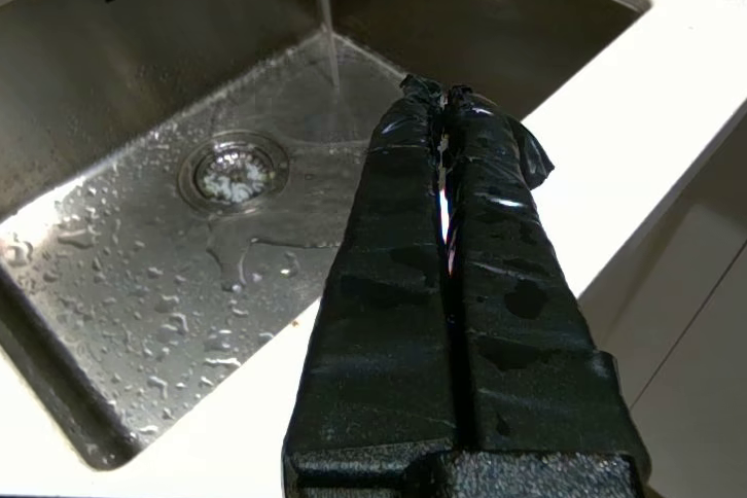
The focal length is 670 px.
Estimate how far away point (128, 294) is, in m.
0.595
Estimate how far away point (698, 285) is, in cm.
66.5
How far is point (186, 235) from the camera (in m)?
0.640
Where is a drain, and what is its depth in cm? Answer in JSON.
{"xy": [235, 167], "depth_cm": 70.2}
